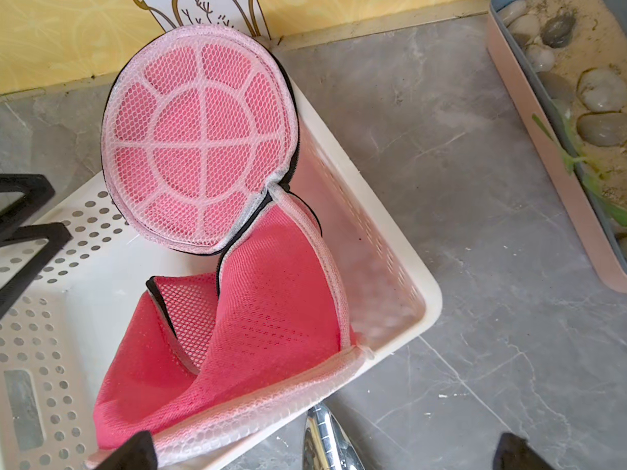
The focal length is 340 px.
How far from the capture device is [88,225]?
1.125ft

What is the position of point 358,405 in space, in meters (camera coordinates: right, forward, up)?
(0.038, 0.278, -0.132)

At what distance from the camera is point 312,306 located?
19.5cm

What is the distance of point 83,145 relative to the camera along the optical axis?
454 mm

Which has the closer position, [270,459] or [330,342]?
[330,342]

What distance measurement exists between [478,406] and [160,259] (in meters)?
0.324

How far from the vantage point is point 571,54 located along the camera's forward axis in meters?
0.287

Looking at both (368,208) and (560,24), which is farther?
(560,24)

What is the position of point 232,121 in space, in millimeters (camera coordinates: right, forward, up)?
(-68, 301, 90)

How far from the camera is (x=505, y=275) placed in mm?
280

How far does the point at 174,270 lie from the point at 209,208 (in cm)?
9.8

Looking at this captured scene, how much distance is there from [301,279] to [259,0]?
0.337m

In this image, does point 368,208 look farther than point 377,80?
No

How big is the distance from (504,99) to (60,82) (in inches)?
23.29

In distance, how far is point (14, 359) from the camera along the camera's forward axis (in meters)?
0.305

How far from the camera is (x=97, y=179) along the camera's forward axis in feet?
1.035

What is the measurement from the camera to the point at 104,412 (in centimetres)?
18.5
